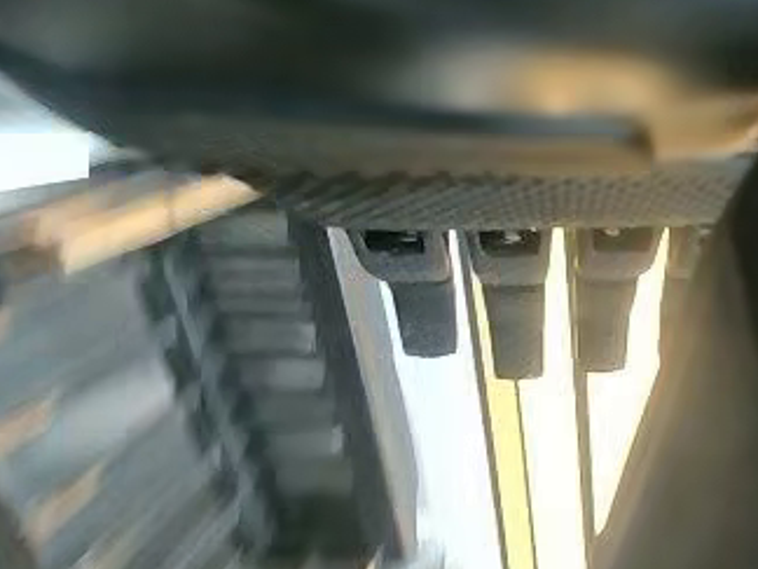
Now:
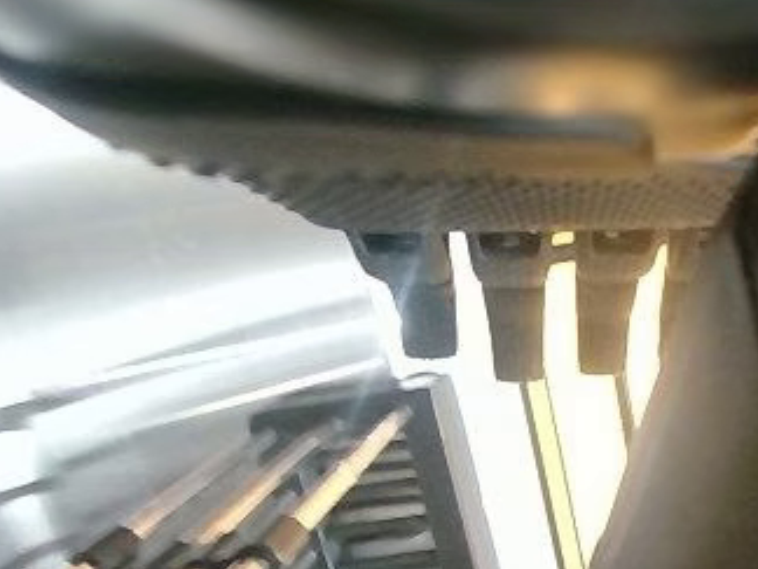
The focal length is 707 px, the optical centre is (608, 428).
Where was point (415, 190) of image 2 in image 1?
on the gripper
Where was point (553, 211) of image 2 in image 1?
on the gripper
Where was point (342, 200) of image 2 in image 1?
on the gripper
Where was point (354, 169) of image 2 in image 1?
on the gripper
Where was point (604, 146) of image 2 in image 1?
on the gripper
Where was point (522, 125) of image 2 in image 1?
on the gripper
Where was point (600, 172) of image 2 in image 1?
on the gripper
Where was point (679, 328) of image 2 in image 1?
on the gripper
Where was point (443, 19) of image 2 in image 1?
on the gripper
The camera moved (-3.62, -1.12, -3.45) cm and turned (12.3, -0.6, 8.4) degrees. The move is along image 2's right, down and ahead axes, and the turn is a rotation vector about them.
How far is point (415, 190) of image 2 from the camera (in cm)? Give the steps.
Match in image 1: it moves with the camera, so can't triangulate
Depth by eye ≈ 7.5 cm
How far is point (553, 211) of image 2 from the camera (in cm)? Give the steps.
Match in image 1: it moves with the camera, so can't triangulate
Depth by eye ≈ 8.2 cm
